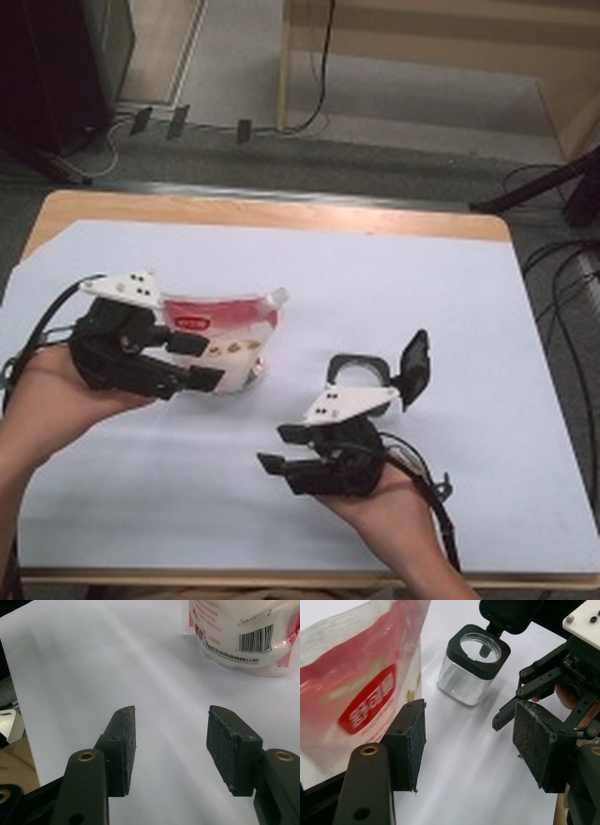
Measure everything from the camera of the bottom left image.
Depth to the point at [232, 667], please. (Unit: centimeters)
19.5 cm.
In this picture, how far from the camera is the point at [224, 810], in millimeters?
137 mm.
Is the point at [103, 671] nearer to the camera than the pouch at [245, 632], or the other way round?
The pouch at [245, 632].
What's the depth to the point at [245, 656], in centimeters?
16.2 cm.
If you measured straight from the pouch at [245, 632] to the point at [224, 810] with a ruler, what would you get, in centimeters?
12.5 cm.
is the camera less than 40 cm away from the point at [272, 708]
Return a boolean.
True
